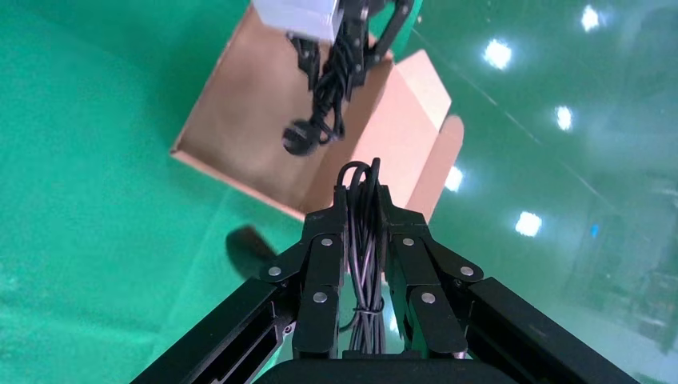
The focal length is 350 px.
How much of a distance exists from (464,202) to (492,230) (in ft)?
0.350

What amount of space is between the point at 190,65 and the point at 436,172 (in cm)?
38.5

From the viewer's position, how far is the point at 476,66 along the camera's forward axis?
1.976 ft

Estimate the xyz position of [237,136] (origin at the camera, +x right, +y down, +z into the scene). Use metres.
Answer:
(-0.118, -0.068, 0.397)

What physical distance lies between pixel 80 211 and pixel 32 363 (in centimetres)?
14.7

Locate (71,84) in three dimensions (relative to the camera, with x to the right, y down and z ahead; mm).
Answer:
(-247, -102, 316)

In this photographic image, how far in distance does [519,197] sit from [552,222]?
0.502 feet

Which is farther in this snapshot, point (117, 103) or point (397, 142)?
point (397, 142)

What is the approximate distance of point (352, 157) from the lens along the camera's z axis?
0.444 m

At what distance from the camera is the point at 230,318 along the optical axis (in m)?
0.083

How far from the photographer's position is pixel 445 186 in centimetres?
59.3

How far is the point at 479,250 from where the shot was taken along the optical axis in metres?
0.658

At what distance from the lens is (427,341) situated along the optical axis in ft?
0.250

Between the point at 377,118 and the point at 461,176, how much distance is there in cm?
21.7

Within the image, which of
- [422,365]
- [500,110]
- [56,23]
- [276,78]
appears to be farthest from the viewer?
[500,110]

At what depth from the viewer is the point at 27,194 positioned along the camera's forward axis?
0.309 metres

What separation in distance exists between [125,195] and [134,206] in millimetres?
14

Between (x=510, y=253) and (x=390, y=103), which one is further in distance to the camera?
(x=510, y=253)

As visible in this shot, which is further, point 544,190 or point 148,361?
point 544,190

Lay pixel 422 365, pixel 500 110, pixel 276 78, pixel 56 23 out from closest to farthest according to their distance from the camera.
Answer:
pixel 422 365 < pixel 56 23 < pixel 276 78 < pixel 500 110

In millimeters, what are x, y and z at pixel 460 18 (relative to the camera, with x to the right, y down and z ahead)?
(197, -292, 570)

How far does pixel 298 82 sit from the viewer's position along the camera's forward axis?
1.403ft

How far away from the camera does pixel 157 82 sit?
0.351m
